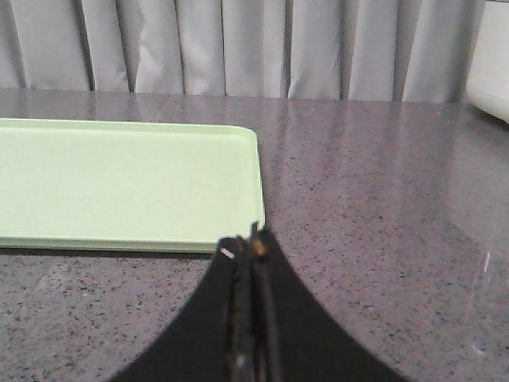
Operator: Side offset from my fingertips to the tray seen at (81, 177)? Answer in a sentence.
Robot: In the left-right direction, the tray seen at (81, 177) is displaced from the claw by 0.149 meters left.
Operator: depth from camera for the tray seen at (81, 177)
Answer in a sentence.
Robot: Along the camera's viewing axis, the tray seen at (81, 177) is 0.428 meters out.
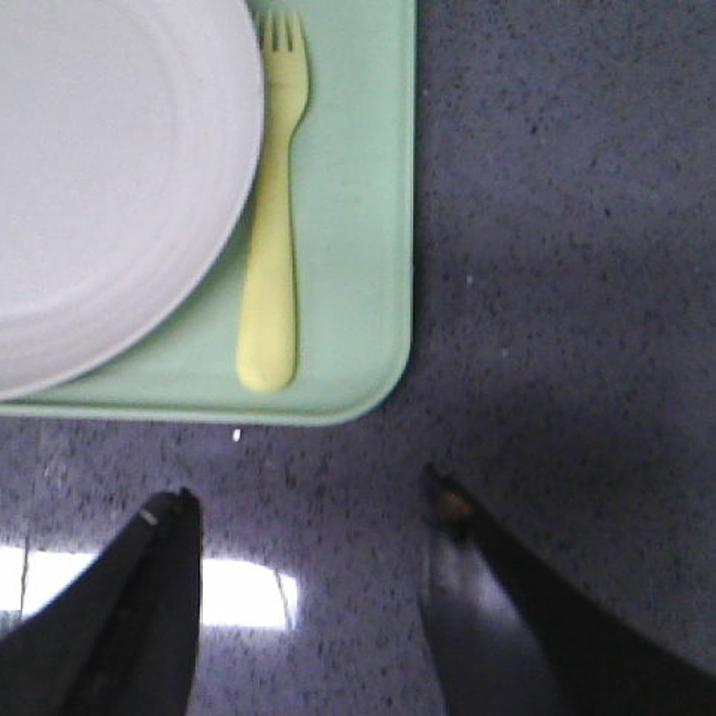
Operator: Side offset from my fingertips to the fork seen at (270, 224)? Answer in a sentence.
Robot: In the left-right direction, the fork seen at (270, 224) is displaced from the claw by 0.013 meters left.
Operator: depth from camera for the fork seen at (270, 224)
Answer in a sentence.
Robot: Along the camera's viewing axis, the fork seen at (270, 224) is 0.282 meters out.
